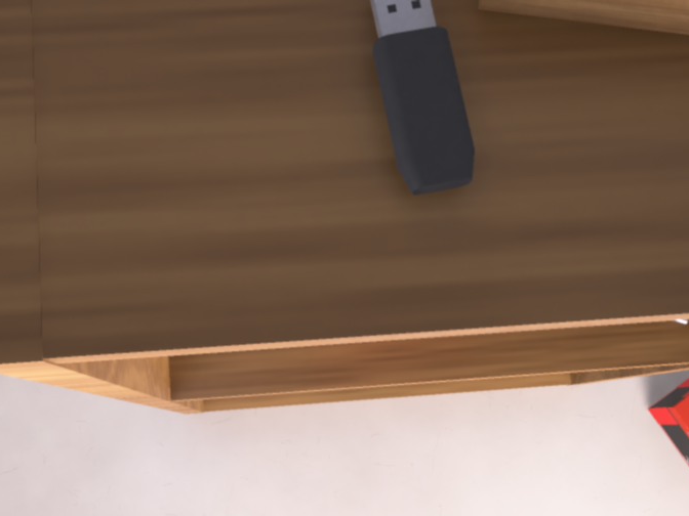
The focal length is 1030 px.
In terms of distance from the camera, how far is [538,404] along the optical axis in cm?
84.3

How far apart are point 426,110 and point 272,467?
0.640m

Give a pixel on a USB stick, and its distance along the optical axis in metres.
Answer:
(421,96), 0.213 metres

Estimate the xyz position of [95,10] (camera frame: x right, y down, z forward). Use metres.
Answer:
(-0.054, -0.053, 0.221)

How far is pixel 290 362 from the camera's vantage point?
515 mm

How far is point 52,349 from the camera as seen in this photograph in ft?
0.684

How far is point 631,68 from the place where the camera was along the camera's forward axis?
22.9cm

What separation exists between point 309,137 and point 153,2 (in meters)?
0.045

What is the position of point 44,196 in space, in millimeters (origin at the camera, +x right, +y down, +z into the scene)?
(-62, -13, 213)

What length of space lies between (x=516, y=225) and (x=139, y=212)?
80mm

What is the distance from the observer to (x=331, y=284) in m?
0.215

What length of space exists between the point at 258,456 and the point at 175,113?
0.629 m

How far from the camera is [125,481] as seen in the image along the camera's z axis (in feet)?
2.646

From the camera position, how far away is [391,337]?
0.222 metres

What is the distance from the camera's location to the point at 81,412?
0.813 meters
